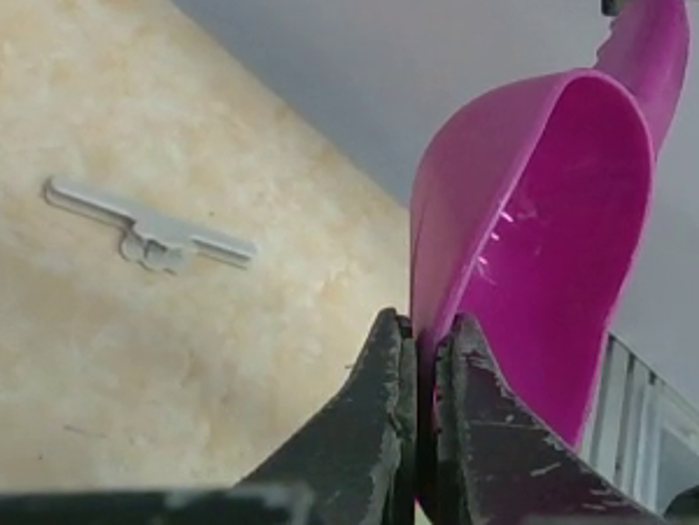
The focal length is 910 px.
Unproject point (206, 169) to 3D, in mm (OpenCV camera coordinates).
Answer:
(-106, -70, 692)

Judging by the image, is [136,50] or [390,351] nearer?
[390,351]

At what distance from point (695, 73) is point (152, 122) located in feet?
1.435

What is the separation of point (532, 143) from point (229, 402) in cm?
45.9

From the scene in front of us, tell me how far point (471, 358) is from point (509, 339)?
71 mm

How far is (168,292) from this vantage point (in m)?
0.607

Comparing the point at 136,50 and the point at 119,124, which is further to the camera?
the point at 136,50

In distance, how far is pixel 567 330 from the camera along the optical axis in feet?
0.632

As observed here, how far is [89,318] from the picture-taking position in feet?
1.844

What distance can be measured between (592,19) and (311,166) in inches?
10.41

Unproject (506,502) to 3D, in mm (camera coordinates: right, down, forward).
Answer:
(13, 20, 76)

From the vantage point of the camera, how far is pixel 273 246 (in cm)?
69.1

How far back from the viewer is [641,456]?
0.822 metres

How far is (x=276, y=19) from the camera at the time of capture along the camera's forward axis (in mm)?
823

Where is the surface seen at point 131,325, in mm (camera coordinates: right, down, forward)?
(-133, 38, 576)

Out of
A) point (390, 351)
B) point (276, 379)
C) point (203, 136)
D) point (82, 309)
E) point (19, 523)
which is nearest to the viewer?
point (19, 523)

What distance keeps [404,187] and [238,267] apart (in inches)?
9.05

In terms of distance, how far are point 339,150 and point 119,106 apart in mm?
207

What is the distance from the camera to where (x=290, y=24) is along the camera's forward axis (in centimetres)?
82.1

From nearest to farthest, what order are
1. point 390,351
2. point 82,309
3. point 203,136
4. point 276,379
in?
1. point 390,351
2. point 82,309
3. point 276,379
4. point 203,136

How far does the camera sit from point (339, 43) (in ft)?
2.679

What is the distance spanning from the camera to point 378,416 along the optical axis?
0.100 meters
